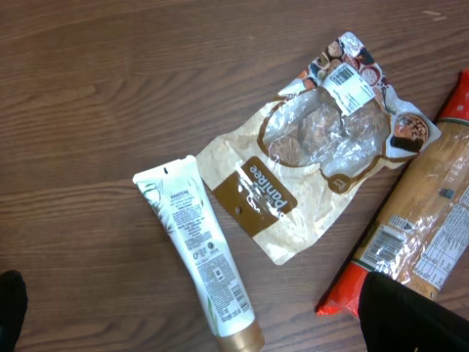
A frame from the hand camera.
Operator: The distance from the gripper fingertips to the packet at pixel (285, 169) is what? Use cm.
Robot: 26 centimeters
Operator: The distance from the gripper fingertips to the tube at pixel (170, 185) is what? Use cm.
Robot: 25 centimeters
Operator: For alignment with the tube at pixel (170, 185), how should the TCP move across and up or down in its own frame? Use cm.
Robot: left by 2 centimeters and down by 9 centimeters
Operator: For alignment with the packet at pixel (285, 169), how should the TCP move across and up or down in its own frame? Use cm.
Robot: right by 10 centimeters and down by 7 centimeters
